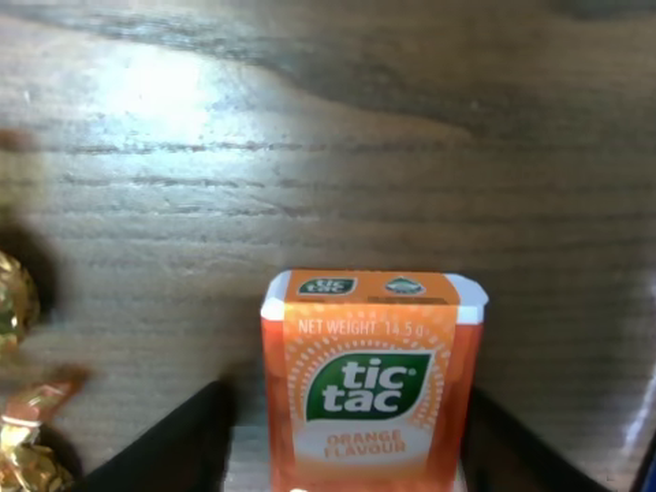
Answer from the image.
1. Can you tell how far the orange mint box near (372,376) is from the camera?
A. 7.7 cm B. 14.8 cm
A.
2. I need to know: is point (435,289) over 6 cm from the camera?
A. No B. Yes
B.
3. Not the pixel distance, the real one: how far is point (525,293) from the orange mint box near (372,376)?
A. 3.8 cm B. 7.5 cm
A.
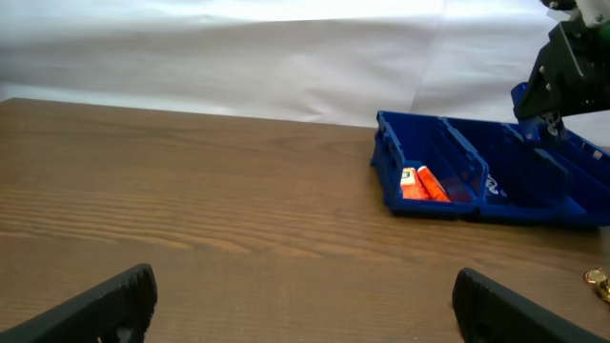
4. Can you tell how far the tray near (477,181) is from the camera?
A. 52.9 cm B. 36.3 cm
B.
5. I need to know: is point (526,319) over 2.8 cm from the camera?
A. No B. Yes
B.
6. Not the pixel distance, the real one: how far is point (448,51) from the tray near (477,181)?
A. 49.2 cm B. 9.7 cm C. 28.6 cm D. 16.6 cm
C.
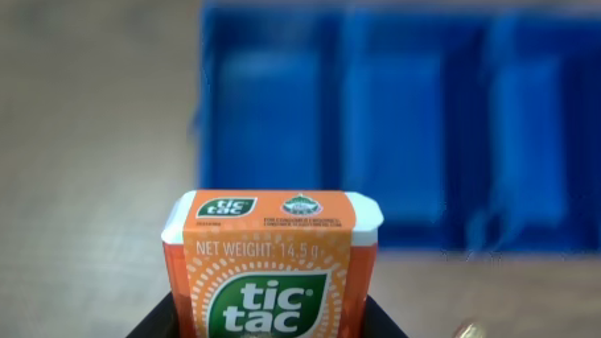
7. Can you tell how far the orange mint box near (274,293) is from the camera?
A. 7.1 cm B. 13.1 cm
A.
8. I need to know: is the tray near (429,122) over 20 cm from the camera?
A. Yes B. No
A.
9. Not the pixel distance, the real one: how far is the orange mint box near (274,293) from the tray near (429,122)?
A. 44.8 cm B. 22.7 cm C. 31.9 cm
C.
